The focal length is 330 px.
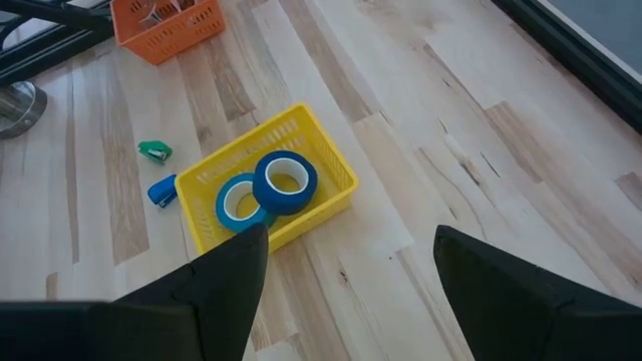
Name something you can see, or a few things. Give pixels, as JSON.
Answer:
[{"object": "yellow basket", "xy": [331, 191]}]

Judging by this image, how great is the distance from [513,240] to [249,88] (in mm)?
347

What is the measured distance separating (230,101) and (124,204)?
18.2cm

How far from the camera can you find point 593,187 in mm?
286

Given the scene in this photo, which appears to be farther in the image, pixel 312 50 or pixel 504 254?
pixel 312 50

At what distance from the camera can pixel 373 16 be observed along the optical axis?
429 mm

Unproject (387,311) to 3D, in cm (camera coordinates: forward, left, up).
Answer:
(28.4, -5.8, -11.3)

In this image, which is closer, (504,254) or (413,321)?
(504,254)

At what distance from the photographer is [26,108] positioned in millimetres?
495

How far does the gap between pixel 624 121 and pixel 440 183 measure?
17.6 centimetres

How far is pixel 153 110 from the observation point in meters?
0.452

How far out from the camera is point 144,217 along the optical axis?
1.256 ft

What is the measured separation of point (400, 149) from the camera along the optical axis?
343 millimetres

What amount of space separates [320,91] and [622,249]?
1.068 feet

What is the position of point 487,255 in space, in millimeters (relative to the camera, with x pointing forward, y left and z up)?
(81, -41, -18)

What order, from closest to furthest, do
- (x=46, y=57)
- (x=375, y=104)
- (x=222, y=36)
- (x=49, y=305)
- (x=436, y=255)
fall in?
1. (x=49, y=305)
2. (x=436, y=255)
3. (x=375, y=104)
4. (x=222, y=36)
5. (x=46, y=57)

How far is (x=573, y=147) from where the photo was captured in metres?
0.303

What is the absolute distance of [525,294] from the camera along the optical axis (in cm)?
6.5
